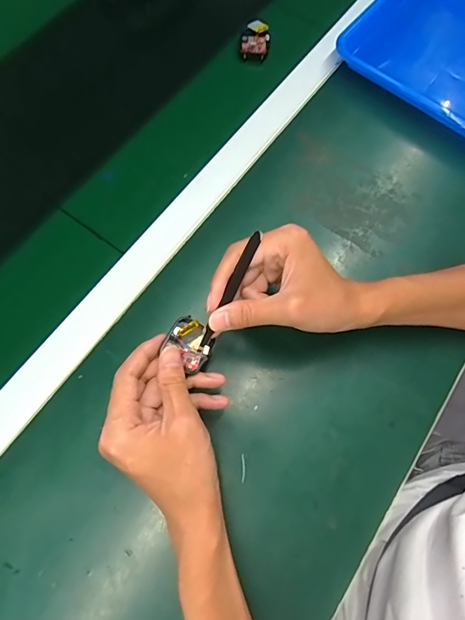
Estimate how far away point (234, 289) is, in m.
0.312
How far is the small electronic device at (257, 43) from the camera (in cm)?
51.8
